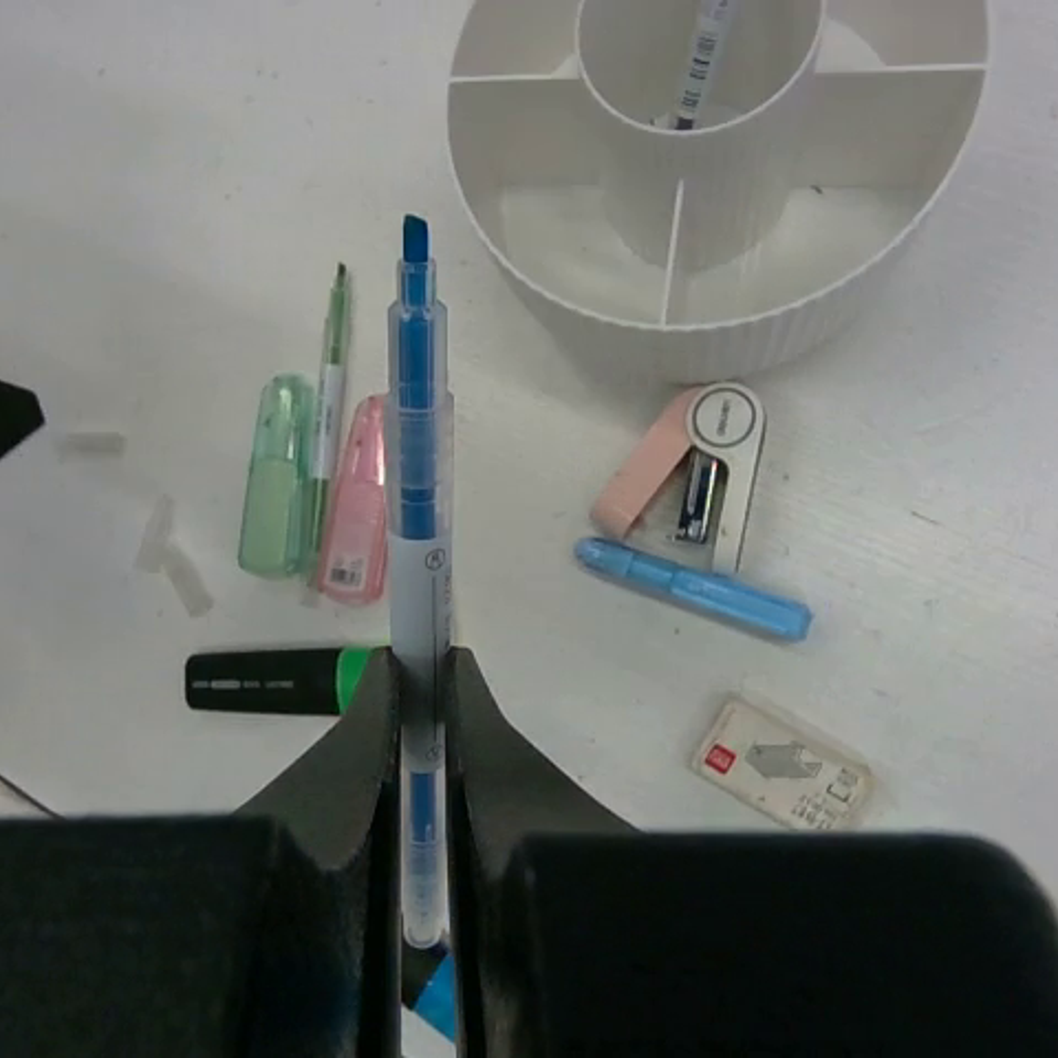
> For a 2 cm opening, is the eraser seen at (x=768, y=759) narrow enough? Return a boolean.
false
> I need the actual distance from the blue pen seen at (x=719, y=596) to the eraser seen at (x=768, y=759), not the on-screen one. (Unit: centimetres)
5.8
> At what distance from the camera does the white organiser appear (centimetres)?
28.4
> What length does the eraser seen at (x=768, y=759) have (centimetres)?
5.5
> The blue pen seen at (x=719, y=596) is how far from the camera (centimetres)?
29.9
